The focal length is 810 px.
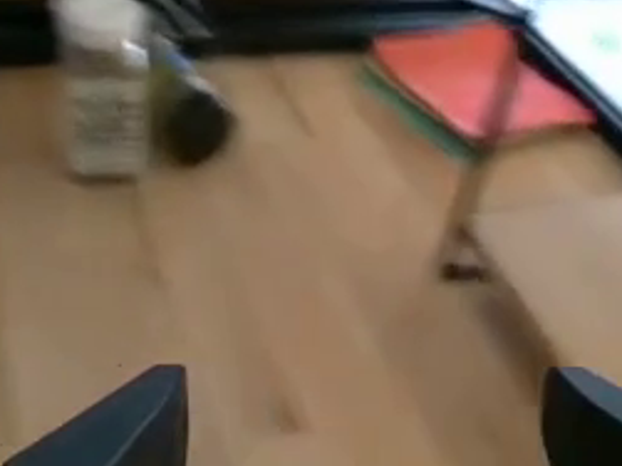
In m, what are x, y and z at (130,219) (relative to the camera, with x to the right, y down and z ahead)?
(-0.108, -0.008, 0.477)

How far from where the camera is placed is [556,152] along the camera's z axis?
60.5cm

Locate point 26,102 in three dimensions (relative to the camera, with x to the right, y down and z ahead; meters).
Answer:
(-0.195, -0.089, 0.547)

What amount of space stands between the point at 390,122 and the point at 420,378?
0.240 meters

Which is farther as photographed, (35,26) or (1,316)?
(35,26)

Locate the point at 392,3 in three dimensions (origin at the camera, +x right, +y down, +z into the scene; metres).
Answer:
(0.072, -0.203, 0.722)

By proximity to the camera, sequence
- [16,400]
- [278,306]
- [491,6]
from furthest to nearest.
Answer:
[491,6] > [278,306] > [16,400]

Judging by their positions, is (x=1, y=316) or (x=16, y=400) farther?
(x=1, y=316)

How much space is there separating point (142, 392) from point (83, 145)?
401 millimetres

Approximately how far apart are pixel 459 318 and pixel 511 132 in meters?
0.193

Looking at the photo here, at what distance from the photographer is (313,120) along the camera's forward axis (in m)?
0.586

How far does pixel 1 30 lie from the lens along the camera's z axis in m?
0.581

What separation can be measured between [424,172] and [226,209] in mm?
148

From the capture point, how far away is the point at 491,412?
1.352 feet

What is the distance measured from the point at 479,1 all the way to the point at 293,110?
0.802 feet

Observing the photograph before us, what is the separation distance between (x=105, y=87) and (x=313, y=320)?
0.175 meters

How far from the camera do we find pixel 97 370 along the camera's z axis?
0.391 metres

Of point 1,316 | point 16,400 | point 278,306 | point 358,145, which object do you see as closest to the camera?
point 16,400

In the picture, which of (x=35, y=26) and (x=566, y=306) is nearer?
(x=566, y=306)

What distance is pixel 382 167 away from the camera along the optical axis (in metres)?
0.557

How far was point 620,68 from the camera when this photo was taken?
0.686m

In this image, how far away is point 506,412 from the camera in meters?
0.414

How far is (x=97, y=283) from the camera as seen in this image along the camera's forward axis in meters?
0.433
